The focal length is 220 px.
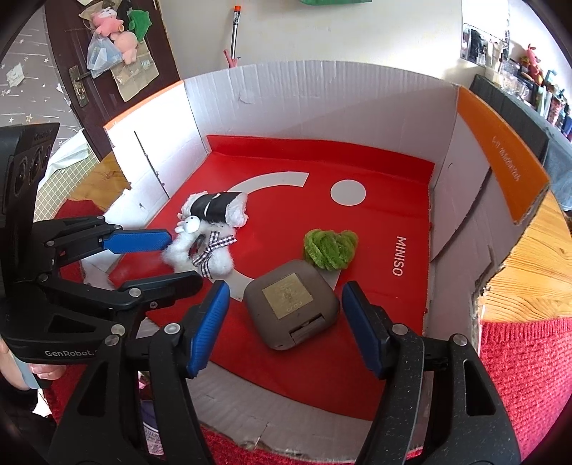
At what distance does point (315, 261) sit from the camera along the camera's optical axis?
0.133 meters

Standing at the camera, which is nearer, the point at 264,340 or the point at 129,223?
the point at 264,340

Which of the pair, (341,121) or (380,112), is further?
(341,121)

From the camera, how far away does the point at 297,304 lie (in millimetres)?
116

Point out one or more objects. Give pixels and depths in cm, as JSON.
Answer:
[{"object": "brown square case", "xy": [291, 304], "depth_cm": 11.6}, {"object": "green yarn ball", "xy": [329, 249], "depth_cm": 13.2}]

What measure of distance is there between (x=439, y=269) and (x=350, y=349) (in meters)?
0.084

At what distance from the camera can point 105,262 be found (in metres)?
0.163

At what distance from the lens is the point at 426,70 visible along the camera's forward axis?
2.345 feet

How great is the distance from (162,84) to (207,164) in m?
1.446

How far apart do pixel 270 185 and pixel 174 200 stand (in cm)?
10.8

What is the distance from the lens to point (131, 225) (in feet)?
0.623

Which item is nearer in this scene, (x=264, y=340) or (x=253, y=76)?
(x=264, y=340)

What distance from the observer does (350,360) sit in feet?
0.343

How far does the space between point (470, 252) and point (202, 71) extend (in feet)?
5.371

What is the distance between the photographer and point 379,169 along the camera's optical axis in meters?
0.195

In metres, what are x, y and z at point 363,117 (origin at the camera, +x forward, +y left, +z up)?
(0.167, -0.069, 0.097)

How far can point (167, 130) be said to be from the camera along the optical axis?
7.89 inches

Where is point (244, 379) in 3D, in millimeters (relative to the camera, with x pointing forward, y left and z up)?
(105, 23, -88)
